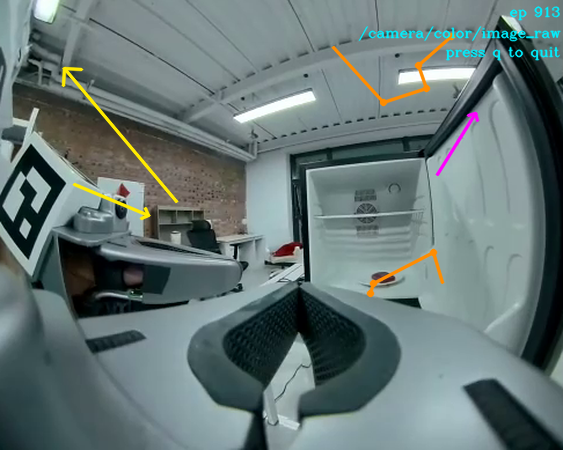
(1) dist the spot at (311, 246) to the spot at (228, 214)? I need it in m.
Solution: About 3.51 metres.
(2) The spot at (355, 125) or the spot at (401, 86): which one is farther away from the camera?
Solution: The spot at (355, 125).
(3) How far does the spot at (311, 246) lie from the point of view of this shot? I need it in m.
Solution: About 0.57 metres.
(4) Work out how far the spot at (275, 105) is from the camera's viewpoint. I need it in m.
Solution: About 1.93 metres.
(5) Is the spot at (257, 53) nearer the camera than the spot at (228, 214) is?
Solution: Yes.
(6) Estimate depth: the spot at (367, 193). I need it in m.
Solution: About 0.65 metres.
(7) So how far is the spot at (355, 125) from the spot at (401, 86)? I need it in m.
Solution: About 1.26 metres.
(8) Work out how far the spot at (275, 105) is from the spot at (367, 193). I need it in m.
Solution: About 1.96 metres.
